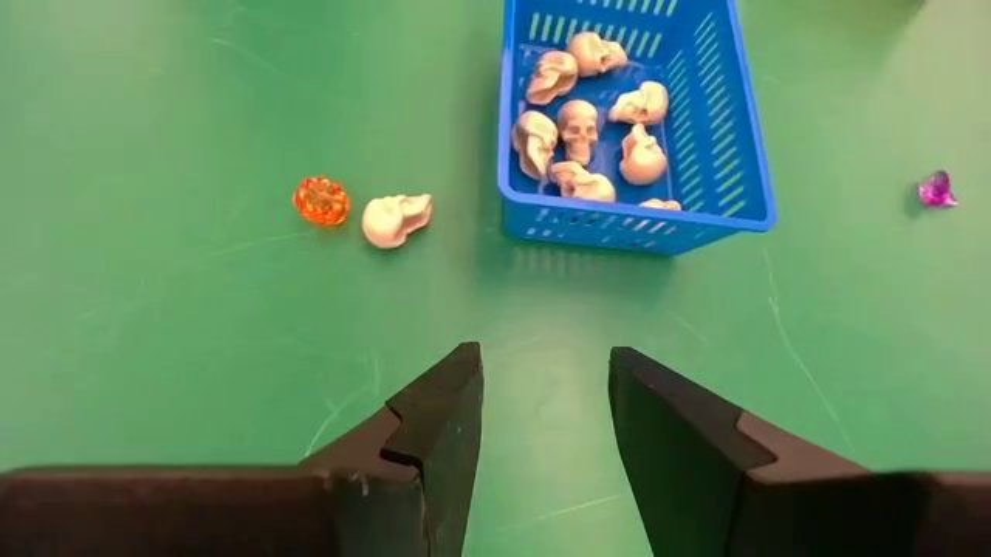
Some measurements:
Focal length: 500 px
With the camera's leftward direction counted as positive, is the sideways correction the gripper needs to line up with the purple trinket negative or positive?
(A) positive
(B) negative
B
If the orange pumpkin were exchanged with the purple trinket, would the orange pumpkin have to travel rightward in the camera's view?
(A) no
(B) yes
B
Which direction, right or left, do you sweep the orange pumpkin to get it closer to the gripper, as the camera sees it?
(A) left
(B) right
B
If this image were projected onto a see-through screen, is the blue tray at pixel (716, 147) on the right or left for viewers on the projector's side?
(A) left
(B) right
B
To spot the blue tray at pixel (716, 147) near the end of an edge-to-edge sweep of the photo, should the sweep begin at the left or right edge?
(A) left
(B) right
A
